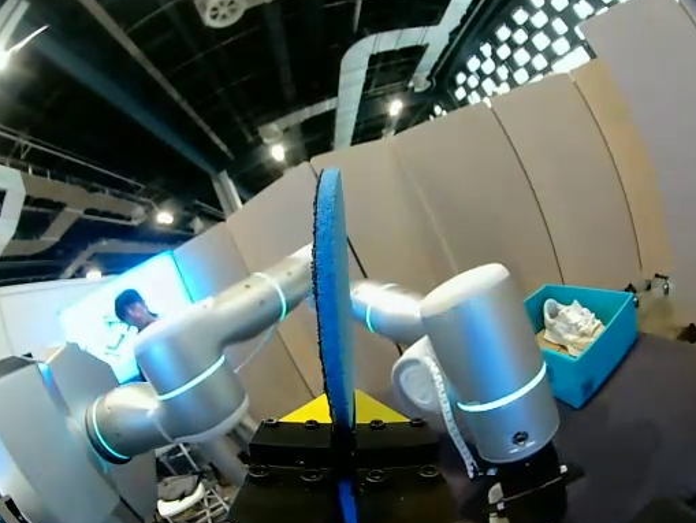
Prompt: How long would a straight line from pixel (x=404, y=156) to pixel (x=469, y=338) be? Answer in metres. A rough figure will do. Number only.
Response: 1.9

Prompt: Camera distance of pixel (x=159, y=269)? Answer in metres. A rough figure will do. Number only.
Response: 1.6

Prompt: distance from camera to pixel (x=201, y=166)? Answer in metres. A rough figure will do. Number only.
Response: 5.0

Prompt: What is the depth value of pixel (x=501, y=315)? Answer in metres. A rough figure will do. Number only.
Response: 0.2

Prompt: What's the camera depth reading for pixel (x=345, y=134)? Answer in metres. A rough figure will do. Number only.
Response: 6.0

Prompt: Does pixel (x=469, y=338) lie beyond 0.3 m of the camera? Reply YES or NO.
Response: NO

